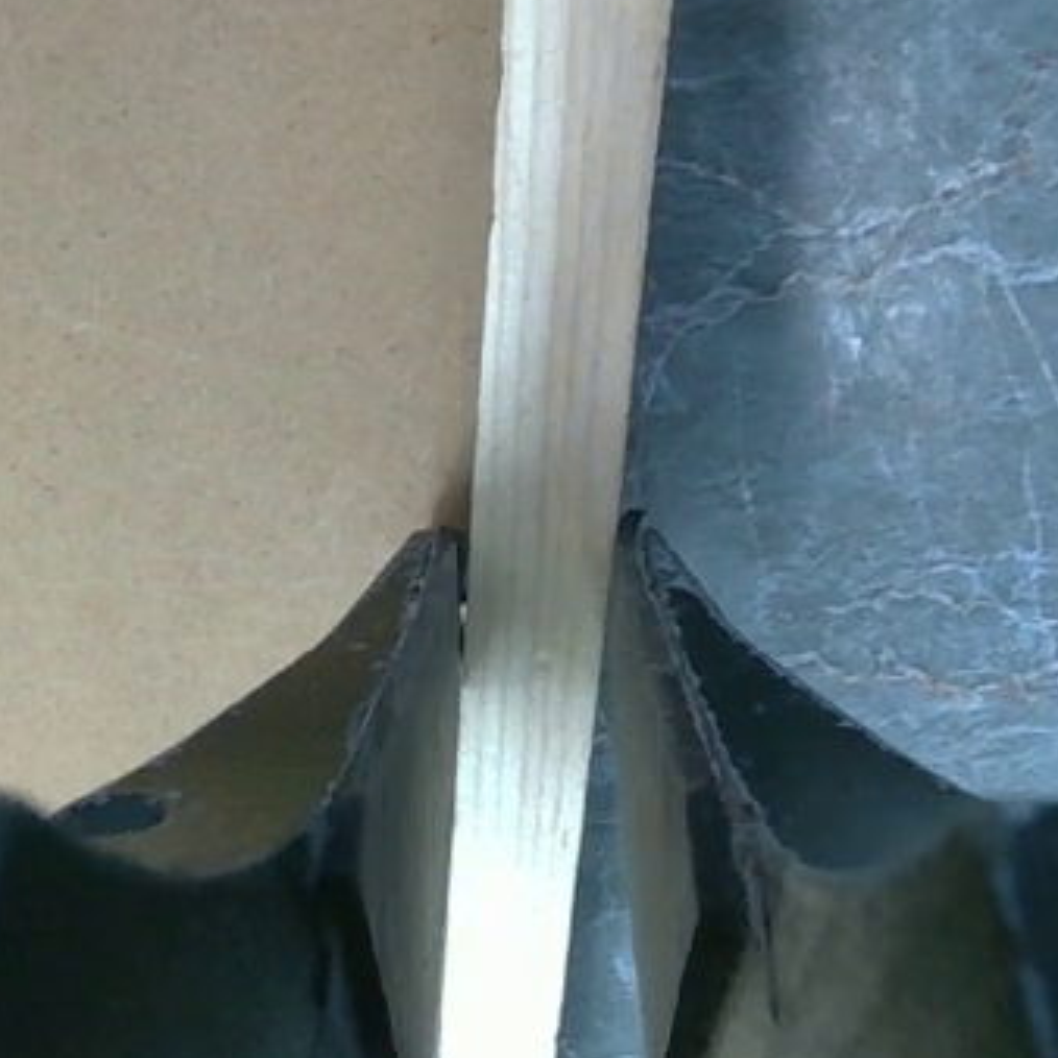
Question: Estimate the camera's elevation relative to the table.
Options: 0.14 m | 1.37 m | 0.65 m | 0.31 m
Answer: 0.14 m

